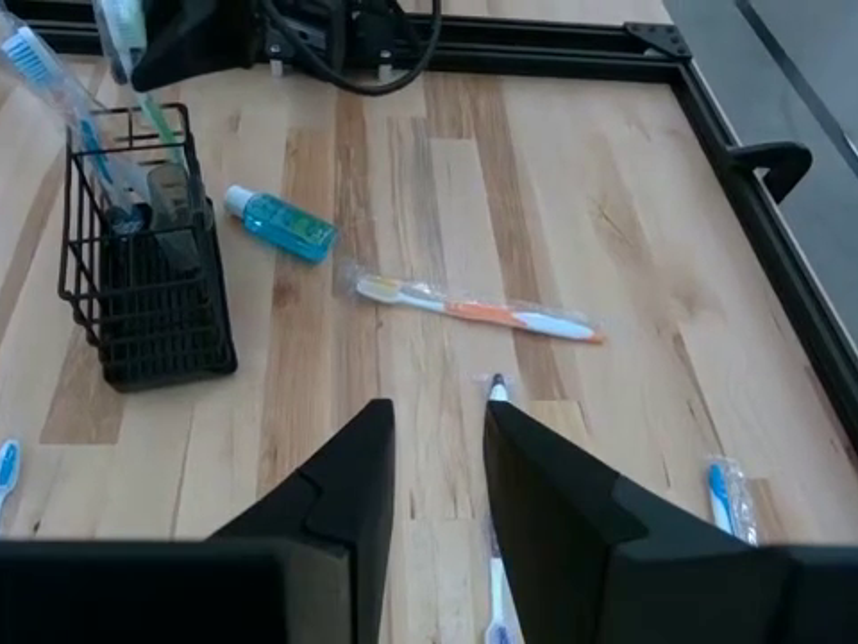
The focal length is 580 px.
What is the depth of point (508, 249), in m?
0.47
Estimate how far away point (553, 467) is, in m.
0.07
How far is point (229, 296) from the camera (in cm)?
42.0
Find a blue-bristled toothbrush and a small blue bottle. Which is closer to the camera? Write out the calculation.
Blue-bristled toothbrush: pixel (4, 467), depth ≈ 32.8 cm
Small blue bottle: pixel (279, 222), depth ≈ 43.9 cm
Comparison: 32.8 < 43.9
Closer: blue-bristled toothbrush
